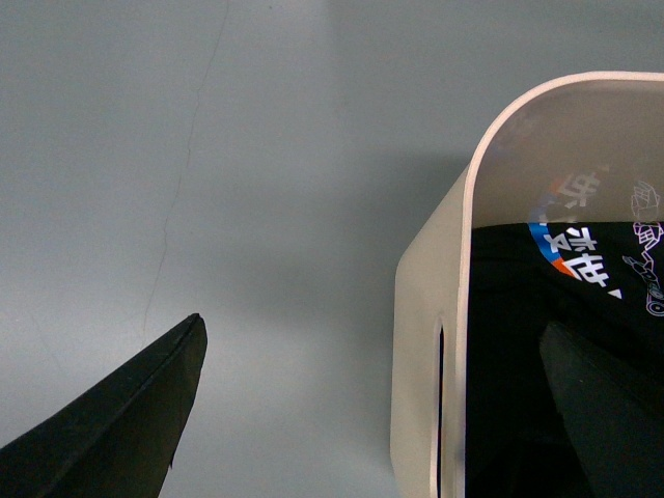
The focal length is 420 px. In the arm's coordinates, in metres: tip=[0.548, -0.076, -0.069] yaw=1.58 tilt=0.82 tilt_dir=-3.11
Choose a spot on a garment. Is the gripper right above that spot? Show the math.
Garment: pixel (538, 311)
Going straight down, the gripper lands at: (344, 367)
Offset right in the picture ≈ 0.147 m
Offset up in the picture ≈ 0.042 m
Picture right, in the arm's axes = (cos(yaw), sin(yaw)) = (cos(1.58), sin(1.58)) = (-0.009, 1.000)
Picture up, in the arm's axes = (-sin(yaw), cos(yaw)) = (-1.000, -0.009)
Move = offset right · picture right + offset up · picture up = 0.147 · (-0.009, 1.000) + 0.042 · (-1.000, -0.009) = (-0.043, 0.147) m
Goal = tip + move = (0.548, -0.076) + (-0.043, 0.147) = (0.505, 0.071) m
Length of the move = √((-0.043)² + 0.147²) = 0.153 m
Lined up (within 0.02 m)? 0.153 ≥ 0.02, so no
